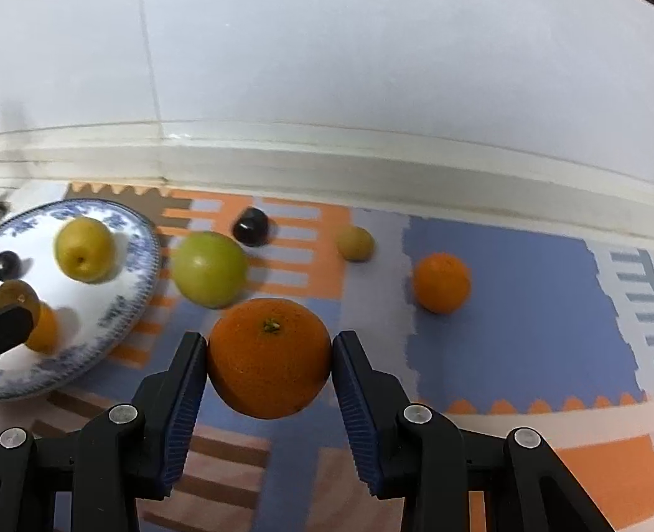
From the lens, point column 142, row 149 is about 34 centimeters away.
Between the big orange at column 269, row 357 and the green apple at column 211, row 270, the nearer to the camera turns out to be the big orange.
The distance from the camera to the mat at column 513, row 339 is 24 centimeters.
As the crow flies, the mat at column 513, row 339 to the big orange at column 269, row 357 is 20 centimeters.
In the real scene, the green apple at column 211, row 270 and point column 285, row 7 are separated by 21 centimeters, point to point.
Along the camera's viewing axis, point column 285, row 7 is 25 centimeters out.
